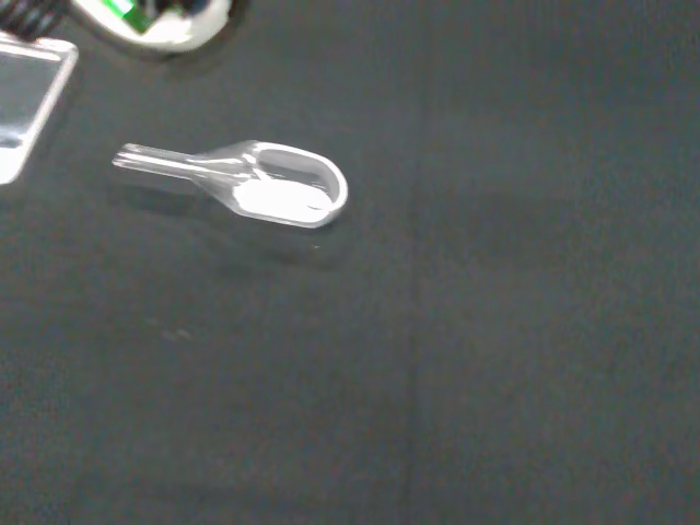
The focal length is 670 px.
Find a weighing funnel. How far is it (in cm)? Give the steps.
Pixel: (268, 189)
Opposite edges: (119, 152), (347, 197)
Size in the image = √((347 - 119)² + (197 - 152)²) = 232 px
Actual size ≈ 11.1 cm
Depth = focal length × actual size / size in the image = 670 × 11.1 / 232 = 32.1 cm
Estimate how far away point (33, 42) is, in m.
0.351
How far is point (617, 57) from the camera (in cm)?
41.0
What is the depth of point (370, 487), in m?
0.252
